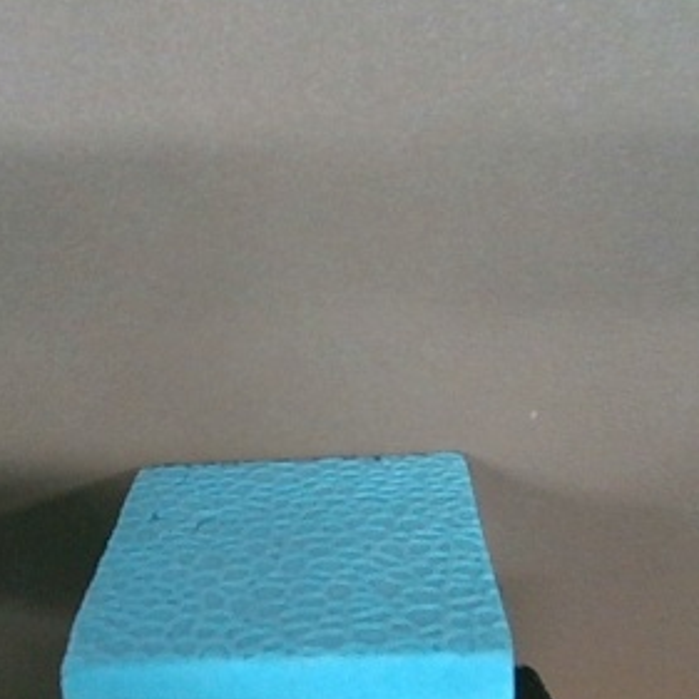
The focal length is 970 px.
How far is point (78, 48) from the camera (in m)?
0.157
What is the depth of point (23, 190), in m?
0.165
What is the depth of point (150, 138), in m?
0.160
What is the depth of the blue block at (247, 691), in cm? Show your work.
Actual size ~ 5.6 cm
Edges: (65, 691), (511, 691)
Apparent size = 511 - 65 = 446 px
Distance = focal length * actual size / apparent size = 970 * 5.6 / 446 = 12.2 cm
